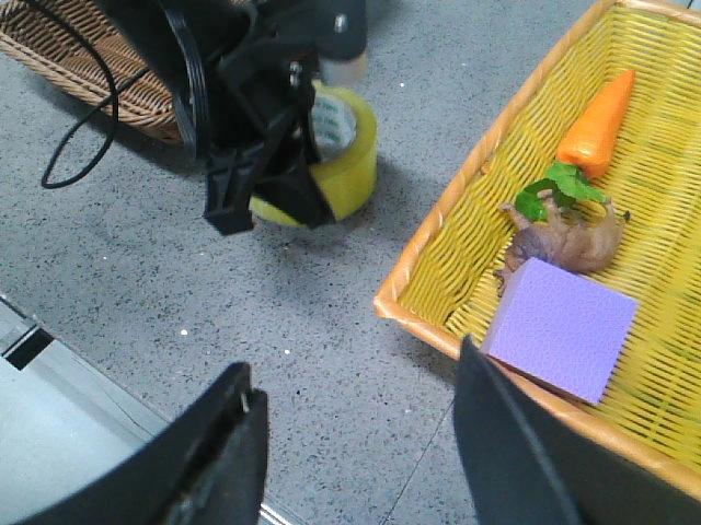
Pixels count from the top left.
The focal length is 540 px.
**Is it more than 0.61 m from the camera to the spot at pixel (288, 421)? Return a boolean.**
false

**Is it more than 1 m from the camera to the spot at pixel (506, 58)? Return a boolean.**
false

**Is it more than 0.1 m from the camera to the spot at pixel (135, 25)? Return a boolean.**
true

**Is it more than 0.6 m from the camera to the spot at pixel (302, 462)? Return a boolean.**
false

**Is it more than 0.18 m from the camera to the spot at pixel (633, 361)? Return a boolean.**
true

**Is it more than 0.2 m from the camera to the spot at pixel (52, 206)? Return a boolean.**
true

